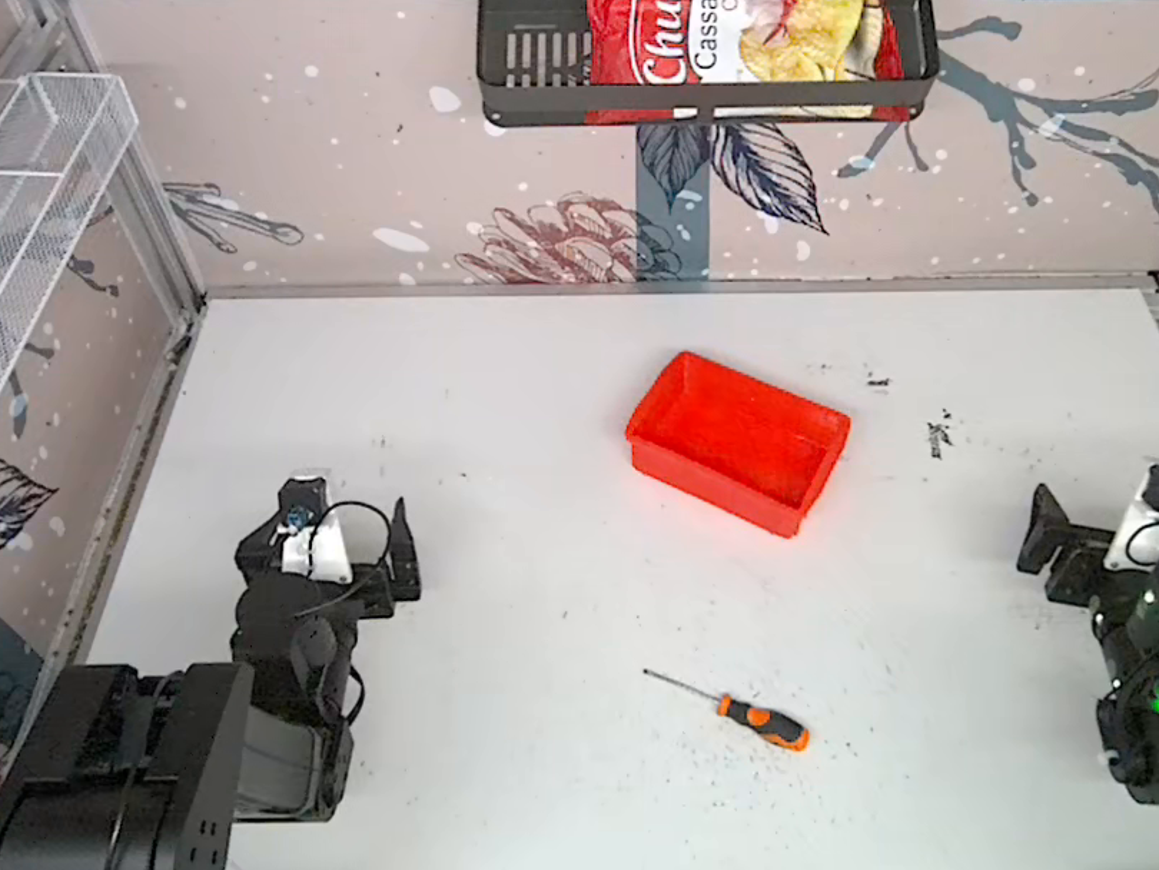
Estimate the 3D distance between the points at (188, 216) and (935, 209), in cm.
86.1
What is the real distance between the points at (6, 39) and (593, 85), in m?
0.54
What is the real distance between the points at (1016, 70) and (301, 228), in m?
0.81
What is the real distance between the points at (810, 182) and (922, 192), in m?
0.13
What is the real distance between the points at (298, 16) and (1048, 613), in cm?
91.7
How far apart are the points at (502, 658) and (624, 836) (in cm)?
18.5
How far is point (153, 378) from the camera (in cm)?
121.2
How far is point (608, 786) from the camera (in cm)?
86.8
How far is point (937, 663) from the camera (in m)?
0.93
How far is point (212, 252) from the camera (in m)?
1.23
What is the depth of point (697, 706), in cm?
90.3
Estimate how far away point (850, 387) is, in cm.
113.7
